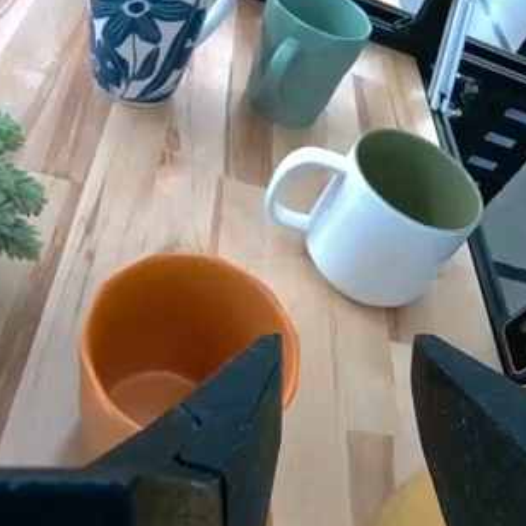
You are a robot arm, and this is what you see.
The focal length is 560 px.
Suppose the picture is mirrored left-to-right. Is the green mug at (304, 46) then to the right or left of the flower-pattern mug at (151, 16)?
Answer: Left.
If the green mug at (304, 46) started tipping sideways toward the flower-pattern mug at (151, 16), which side of the green mug at (304, 46), right or left as the camera sees it, would need a brace?
Answer: Left.
